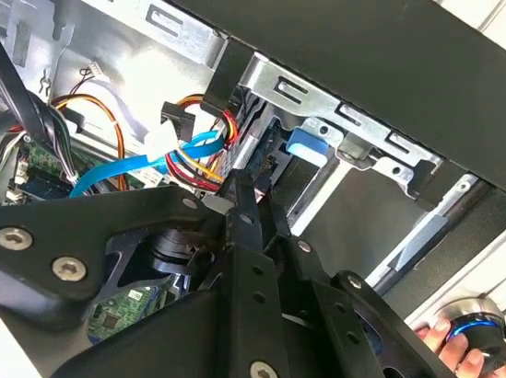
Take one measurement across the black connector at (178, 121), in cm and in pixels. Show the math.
True size ≈ 1.6 cm
Edge pixels: (161, 110), (193, 131)
Size in the image = √((193 − 161)² + (131 − 110)²) = 38 px
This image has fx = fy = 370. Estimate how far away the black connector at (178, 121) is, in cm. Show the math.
Depth = focal length × true size ÷ size in the image = 370 × 1.6 ÷ 38 = 15.6 cm
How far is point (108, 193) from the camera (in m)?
0.096
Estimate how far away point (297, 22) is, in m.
0.111
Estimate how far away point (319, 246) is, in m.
0.283
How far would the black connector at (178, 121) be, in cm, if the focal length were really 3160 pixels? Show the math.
Depth = focal length × true size ÷ size in the image = 3160 × 1.6 ÷ 38 = 133.1 cm
